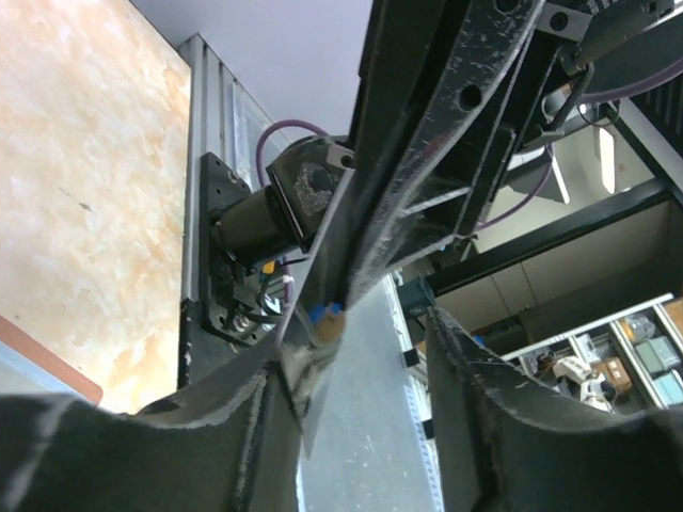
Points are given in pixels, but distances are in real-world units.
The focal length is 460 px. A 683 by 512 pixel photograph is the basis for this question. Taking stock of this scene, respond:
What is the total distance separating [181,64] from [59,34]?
178mm

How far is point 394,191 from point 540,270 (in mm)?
4587

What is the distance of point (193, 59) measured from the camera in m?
0.555

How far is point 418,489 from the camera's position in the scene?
607 millimetres

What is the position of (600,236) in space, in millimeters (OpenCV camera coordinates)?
(2358, -180, 4048)

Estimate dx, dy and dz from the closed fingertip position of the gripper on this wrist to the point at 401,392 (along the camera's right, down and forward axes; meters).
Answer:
(0.087, 0.194, 0.569)

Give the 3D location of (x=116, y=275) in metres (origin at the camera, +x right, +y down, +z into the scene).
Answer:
(-0.143, 0.013, 0.302)

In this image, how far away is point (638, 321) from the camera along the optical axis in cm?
340.7

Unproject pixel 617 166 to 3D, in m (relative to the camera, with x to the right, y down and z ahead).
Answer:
(2.622, -0.846, 4.206)

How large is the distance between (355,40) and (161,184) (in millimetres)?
376

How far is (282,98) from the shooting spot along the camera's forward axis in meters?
0.684

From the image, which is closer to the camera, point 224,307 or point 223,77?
point 224,307

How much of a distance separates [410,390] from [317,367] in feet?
2.136

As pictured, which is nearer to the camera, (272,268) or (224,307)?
(224,307)

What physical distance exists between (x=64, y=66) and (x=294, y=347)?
1.056ft

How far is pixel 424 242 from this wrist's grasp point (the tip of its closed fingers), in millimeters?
52

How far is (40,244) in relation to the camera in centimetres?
26.0

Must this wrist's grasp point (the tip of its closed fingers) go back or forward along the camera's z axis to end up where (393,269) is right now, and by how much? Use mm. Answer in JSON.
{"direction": "forward", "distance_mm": 26}

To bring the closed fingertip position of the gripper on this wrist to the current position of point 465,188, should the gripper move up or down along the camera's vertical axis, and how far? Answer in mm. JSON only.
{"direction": "up", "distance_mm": 47}

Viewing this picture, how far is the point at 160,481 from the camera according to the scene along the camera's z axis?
55 millimetres

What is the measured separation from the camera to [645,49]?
77.3 cm

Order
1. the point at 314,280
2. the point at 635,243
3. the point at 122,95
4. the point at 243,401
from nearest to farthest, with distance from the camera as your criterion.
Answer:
the point at 243,401
the point at 314,280
the point at 122,95
the point at 635,243

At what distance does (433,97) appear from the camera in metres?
0.150

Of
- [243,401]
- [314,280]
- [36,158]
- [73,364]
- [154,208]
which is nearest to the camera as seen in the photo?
[243,401]

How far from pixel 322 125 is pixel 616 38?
549 mm

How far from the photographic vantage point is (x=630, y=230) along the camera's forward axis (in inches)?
157.14

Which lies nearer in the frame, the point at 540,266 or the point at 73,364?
the point at 73,364
